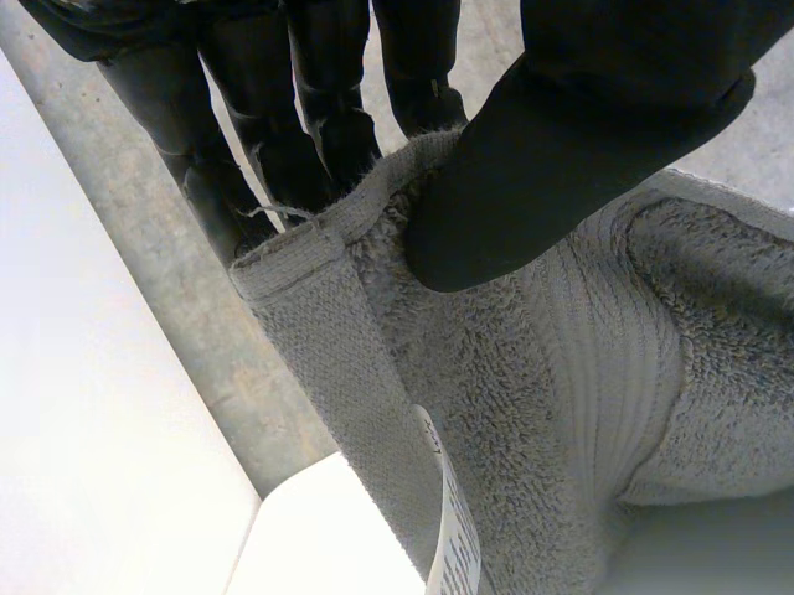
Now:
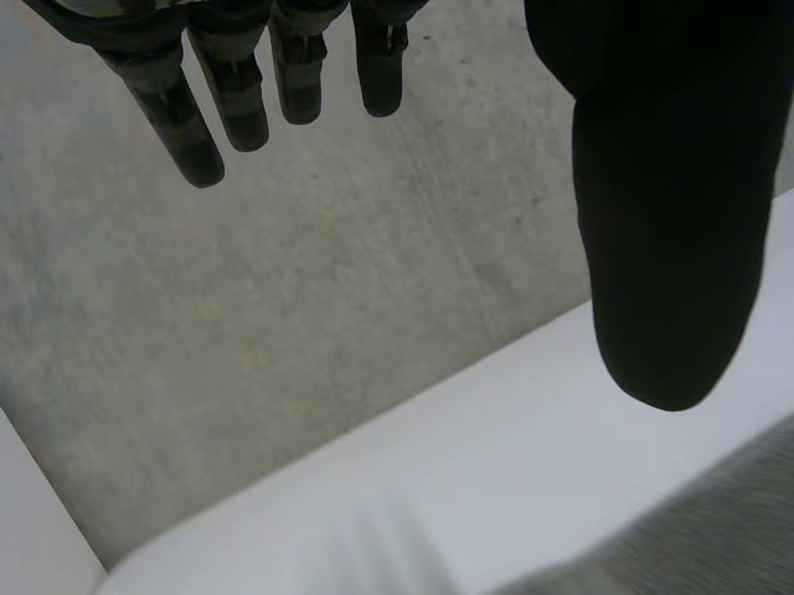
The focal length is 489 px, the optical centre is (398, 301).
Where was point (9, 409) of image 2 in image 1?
[178, 353]
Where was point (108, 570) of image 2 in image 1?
[262, 498]
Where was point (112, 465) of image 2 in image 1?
[260, 405]
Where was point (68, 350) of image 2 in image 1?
[223, 302]
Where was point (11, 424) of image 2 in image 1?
[182, 365]
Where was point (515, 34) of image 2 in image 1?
out of view
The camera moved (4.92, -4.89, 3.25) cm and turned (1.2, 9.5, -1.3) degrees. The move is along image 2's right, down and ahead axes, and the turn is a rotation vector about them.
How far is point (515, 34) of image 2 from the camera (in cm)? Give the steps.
Match in image 1: out of view, so can't triangulate
Estimated depth ≈ 66.5 cm
